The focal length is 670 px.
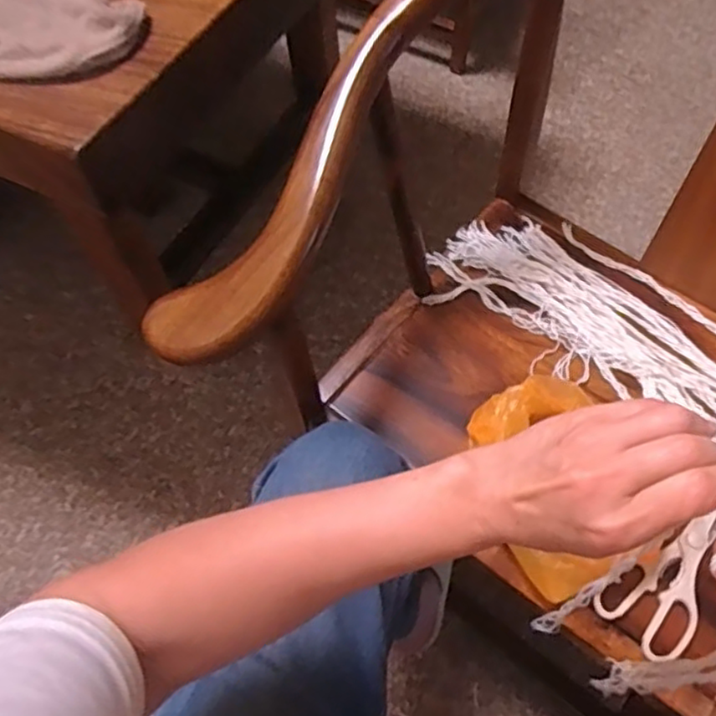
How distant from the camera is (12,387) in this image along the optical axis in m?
1.385

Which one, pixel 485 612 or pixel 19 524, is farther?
pixel 19 524

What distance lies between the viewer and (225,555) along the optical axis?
0.349 meters

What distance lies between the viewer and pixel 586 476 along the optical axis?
0.924ft

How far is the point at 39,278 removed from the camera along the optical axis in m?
1.528

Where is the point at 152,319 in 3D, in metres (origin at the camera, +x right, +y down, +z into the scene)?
(-0.153, -0.030, 0.537)

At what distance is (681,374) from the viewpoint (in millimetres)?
711

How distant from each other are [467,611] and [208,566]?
78.6 cm

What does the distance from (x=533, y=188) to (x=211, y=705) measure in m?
1.272

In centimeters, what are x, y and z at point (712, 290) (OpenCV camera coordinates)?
(42.2, -7.9, 73.9)

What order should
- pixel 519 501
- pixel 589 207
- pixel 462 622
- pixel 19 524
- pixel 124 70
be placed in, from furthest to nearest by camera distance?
1. pixel 589 207
2. pixel 19 524
3. pixel 462 622
4. pixel 124 70
5. pixel 519 501

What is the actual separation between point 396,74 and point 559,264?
1.155 m

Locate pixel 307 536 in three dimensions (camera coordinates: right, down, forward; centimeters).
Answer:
(-2.3, 9.1, 34.6)

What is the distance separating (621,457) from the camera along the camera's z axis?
0.279 m

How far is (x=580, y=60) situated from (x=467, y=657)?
4.975 ft

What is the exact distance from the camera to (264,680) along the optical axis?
1.623ft

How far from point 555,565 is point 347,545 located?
0.321m

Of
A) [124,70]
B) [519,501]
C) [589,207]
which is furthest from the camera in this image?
[589,207]

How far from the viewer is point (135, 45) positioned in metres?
0.521

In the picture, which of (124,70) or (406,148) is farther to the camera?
(406,148)

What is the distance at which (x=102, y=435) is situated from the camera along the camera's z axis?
1.289m

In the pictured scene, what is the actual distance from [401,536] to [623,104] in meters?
1.610

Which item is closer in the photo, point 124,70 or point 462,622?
point 124,70
